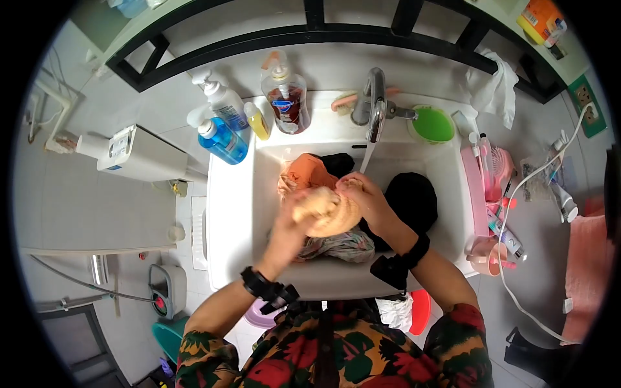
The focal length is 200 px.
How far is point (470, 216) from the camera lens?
0.41m

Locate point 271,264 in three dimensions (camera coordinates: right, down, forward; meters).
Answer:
(-0.070, 0.108, 0.281)

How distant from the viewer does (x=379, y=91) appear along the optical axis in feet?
0.86

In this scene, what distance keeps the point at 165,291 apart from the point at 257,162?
1.28 meters

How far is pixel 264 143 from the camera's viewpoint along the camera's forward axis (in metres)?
0.47

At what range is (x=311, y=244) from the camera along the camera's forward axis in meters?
0.47

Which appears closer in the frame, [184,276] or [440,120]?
[440,120]

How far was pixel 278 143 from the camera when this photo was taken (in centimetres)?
46.6

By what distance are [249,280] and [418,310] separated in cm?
91.2

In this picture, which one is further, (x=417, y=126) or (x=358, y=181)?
(x=417, y=126)

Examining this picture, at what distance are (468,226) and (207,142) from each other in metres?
0.66

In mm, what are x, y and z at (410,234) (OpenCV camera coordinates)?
(144, 63, 278)

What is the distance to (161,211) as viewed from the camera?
3.991 ft

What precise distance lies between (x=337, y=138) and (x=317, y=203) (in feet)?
0.75

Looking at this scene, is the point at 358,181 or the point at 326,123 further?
the point at 326,123

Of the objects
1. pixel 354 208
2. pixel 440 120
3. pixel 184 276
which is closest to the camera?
pixel 354 208

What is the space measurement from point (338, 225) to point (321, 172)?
0.22 metres

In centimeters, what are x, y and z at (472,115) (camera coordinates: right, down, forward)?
(48.8, -24.4, 44.8)

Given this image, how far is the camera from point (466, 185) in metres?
0.43

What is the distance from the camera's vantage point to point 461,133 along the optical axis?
44.0 cm

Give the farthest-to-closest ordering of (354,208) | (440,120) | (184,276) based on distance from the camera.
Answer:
1. (184,276)
2. (440,120)
3. (354,208)

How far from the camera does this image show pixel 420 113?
448 millimetres

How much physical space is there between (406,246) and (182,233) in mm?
1527
